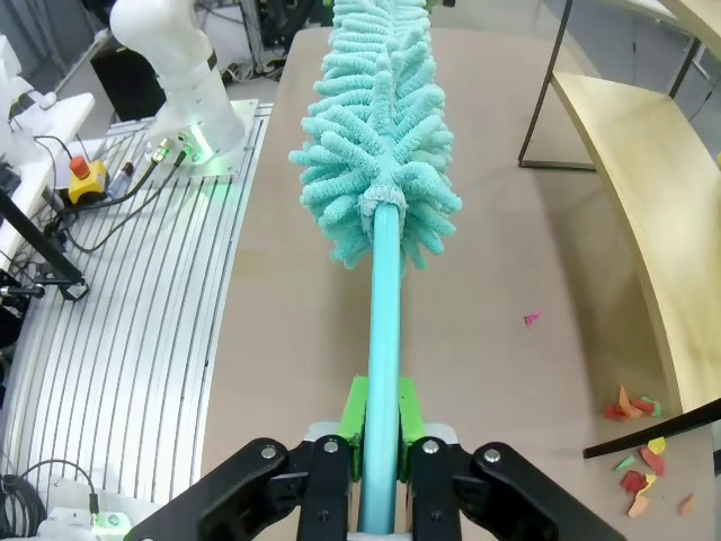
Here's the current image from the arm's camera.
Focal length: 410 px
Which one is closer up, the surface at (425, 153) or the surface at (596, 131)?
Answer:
the surface at (425, 153)
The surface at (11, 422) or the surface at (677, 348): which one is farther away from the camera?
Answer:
the surface at (11, 422)
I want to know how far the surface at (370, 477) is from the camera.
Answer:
4.2 in
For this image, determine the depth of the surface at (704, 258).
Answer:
8.8 in
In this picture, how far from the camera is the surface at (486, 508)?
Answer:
3.6 in
